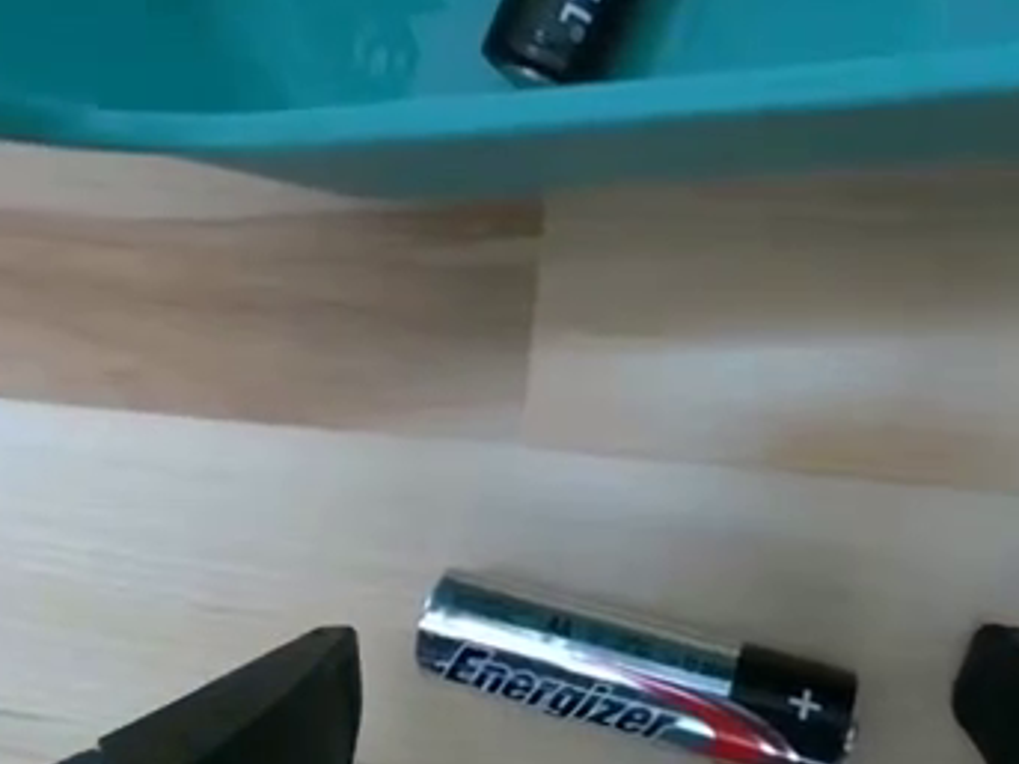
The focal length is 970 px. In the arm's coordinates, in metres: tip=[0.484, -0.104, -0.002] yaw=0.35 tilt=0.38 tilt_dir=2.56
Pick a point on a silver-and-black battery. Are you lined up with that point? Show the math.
Silver-and-black battery: pixel (729, 700)
Where the gripper would land: (676, 672)
Offset right in the picture ≈ 0.006 m
Offset up in the picture ≈ 0.000 m
Picture right, in the arm's axes = (cos(yaw), sin(yaw)) = (cos(0.35), sin(0.35)) = (0.939, 0.343)
Picture up, in the arm's axes = (-sin(yaw), cos(yaw)) = (-0.343, 0.939)
Move = offset right * picture right + offset up * picture up = 0.006 * (0.939, 0.343) + 0.000 * (-0.343, 0.939) = (0.006, 0.002) m
Goal = tip + move = (0.484, -0.104) + (0.006, 0.002) = (0.490, -0.102) m
Length of the move = sqrt(0.006^2 + 0.002^2) = 0.006 m
Lined up (within 0.02 m)? 0.006 < 0.02, so yes
